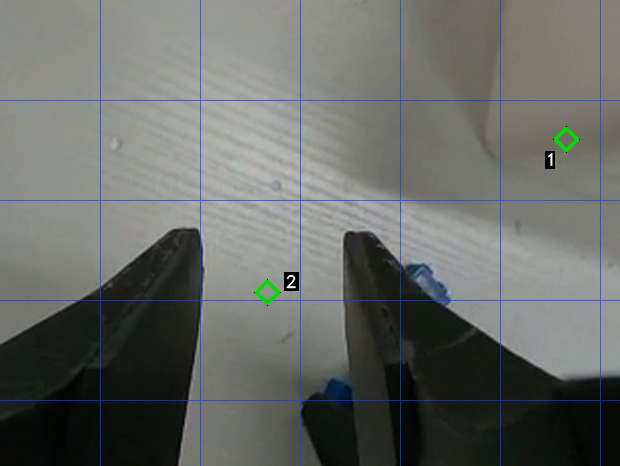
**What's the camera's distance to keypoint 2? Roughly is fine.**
approximately 235 mm

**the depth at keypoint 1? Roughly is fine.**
approximately 219 mm

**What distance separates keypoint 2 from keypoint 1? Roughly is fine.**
approximately 96 mm

